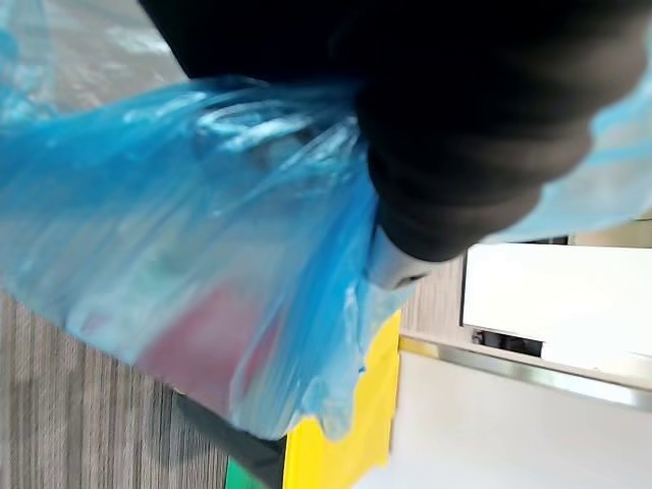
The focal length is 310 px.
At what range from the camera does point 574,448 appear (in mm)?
562

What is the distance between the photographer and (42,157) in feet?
0.33

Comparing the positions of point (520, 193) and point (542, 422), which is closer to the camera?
point (520, 193)

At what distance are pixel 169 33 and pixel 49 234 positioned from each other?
83 millimetres

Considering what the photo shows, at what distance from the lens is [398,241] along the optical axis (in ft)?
0.25

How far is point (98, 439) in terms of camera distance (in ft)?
2.09

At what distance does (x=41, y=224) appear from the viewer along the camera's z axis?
0.11 m

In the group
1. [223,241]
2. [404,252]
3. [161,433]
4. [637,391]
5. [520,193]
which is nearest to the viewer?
[520,193]

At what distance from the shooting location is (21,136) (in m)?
0.10

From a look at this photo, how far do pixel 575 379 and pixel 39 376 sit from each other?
0.97 meters

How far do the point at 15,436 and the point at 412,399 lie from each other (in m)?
0.76

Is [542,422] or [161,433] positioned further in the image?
[161,433]

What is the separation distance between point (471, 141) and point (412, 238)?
0.03 m

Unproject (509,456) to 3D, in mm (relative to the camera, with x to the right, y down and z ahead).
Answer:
(345, 406, 616)

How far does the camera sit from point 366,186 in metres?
0.08

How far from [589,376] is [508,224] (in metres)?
0.69

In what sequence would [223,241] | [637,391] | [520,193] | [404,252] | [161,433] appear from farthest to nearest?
1. [161,433]
2. [637,391]
3. [223,241]
4. [404,252]
5. [520,193]

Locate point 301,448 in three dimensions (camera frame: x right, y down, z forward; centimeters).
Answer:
(-5.3, 29.7, 46.8)

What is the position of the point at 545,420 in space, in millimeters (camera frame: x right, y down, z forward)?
(397, 318, 588)

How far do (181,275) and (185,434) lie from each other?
2.964 feet

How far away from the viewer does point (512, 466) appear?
0.61 metres

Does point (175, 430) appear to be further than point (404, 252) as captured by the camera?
Yes

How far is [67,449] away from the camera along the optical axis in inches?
23.26
